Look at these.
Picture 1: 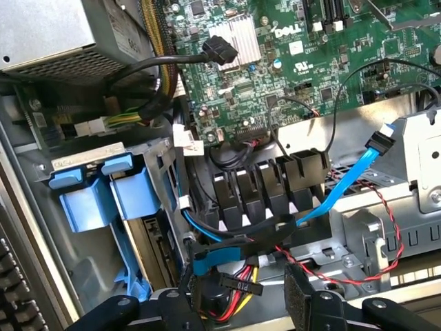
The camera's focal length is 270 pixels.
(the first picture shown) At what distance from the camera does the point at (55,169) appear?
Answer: 15.8cm
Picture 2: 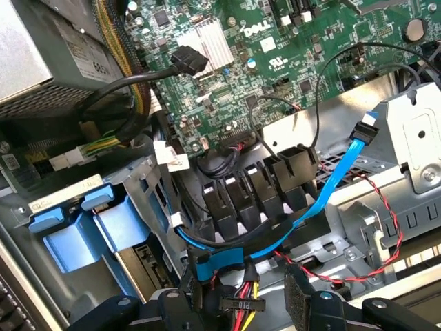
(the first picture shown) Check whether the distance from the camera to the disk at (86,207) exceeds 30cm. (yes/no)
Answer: no
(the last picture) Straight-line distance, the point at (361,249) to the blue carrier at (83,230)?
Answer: 19.8cm
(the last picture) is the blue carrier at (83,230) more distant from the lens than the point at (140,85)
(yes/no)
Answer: no
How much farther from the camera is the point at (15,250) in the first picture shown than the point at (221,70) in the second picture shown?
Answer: 5.2cm
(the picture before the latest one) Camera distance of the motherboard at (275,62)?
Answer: 27.3cm
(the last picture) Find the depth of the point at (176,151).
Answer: 24.0cm
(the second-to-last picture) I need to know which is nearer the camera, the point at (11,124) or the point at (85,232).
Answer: the point at (11,124)
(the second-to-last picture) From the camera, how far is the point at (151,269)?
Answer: 17.9cm
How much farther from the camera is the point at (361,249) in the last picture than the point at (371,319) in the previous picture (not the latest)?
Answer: 12.1cm
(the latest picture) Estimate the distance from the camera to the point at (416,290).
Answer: 16.6cm
